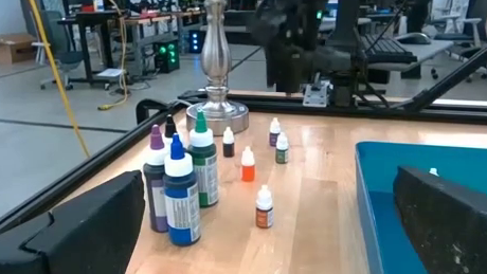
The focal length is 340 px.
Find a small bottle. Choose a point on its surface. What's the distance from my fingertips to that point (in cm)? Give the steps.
Where the fingertips would meet: pixel (266, 176), depth: about 11.0 cm
Small bottle: pixel (264, 202), depth: about 38.3 cm
Ahead = object depth - fingertip depth = 38.3 - 11.0 = 27.3 cm
Right of the fingertips: about 2.3 cm
Down from the fingertips: about 7.7 cm
Straight-line distance = sqrt(ahead^2 + right^2 + down^2) = sqrt(27.3^2 + 2.3^2 + 7.7^2) = 28.5 cm
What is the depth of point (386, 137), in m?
0.610
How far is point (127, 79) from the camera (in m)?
3.834
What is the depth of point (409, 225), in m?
0.097
